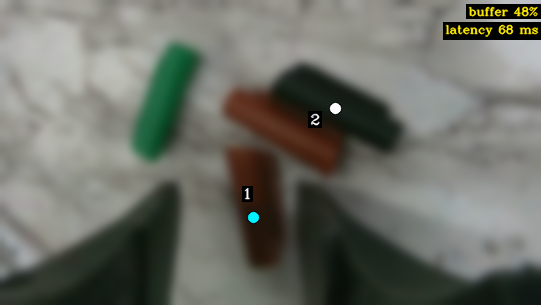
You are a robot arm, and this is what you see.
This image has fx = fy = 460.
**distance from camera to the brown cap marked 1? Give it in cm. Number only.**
15.7

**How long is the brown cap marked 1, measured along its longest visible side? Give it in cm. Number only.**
4.2

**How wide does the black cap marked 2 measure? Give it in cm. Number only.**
1.5

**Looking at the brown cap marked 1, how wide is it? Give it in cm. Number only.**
1.5

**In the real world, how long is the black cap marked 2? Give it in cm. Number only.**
4.0

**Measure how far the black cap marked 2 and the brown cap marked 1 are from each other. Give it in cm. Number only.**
4.7

